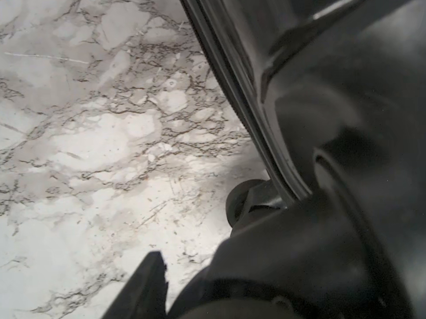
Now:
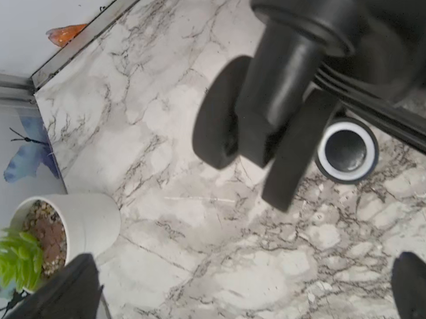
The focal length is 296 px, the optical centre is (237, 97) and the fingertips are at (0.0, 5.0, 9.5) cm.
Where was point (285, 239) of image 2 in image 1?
[134, 103]
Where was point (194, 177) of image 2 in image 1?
[44, 34]
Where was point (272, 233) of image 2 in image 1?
[123, 96]
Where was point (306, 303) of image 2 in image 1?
[145, 163]
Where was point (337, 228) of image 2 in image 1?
[186, 94]
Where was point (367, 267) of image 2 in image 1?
[207, 130]
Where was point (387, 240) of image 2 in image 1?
[227, 107]
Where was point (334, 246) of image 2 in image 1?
[180, 110]
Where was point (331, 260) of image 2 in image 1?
[175, 123]
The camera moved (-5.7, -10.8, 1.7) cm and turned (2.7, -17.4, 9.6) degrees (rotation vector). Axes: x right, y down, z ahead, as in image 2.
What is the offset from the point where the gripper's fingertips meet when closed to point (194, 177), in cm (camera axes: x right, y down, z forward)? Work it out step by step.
Match in image 1: (44, 34)
Lens distortion: small, but non-square pixels can throw off triangulation
Depth ~ 34.5 cm
Right of the camera ~ -5.0 cm
Down from the camera ~ 8.8 cm
Offset = (right, down, depth) - fingertips = (-5.0, 8.8, 34.5) - (0.0, 5.0, 9.5) = (-5.0, 3.8, 25.0) cm
Is that point where the fingertips would close? no
